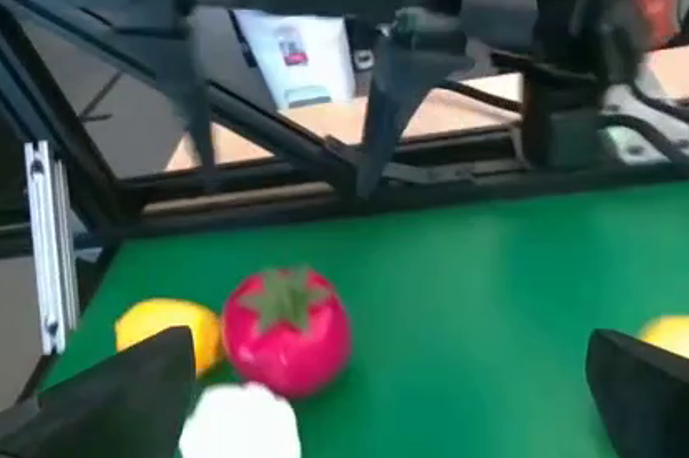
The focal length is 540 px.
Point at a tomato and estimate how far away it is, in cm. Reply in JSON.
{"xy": [288, 339], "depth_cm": 26.5}
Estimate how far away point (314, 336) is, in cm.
26.9
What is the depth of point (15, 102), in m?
0.366
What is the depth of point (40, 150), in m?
0.390
